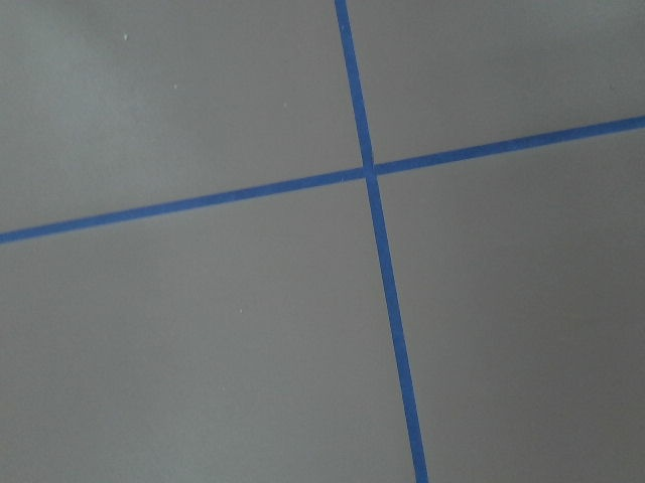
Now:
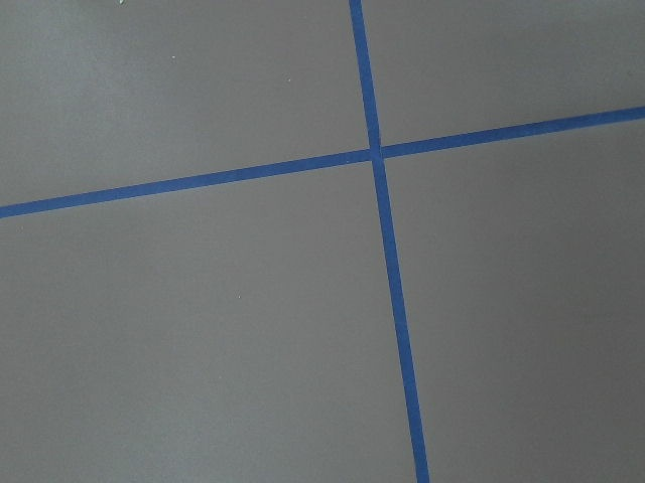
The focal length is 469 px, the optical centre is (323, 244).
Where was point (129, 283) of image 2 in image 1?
[136, 301]
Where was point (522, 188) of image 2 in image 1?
[511, 200]
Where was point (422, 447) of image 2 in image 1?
[422, 456]
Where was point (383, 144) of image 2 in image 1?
[376, 162]
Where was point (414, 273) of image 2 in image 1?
[409, 285]
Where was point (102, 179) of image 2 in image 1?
[109, 203]
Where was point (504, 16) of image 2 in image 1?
[487, 37]
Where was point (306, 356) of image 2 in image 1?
[307, 369]
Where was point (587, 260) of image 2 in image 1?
[577, 268]
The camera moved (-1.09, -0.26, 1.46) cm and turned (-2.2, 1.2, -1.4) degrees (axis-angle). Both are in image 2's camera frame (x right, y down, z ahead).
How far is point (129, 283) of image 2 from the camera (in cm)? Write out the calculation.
Match in image 1: (136, 301)
Lens distortion: small
Without the rotation = (136, 301) rotated by (2.2, -1.2, 1.4) degrees = (124, 278)
Parallax in x = 124 - 129 = -5 px, too small to triangulate
Depth ≈ 40.1 cm
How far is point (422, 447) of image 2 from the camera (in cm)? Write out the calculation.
Match in image 1: (422, 456)
Lens distortion: small
Without the rotation = (422, 456) rotated by (2.2, -1.2, 1.4) degrees = (405, 436)
Parallax in x = 405 - 422 = -17 px
Pixels from centre = 405 - 323 = 82 px
Depth = (focal length * move right - pixels from centre * move ahead) / parallax = (469 * (-1.09) - 82 * 1.46) / (-17) = (-511.21 - 119.72) / (-17) = -630.93 / (-17) = 37.1 cm
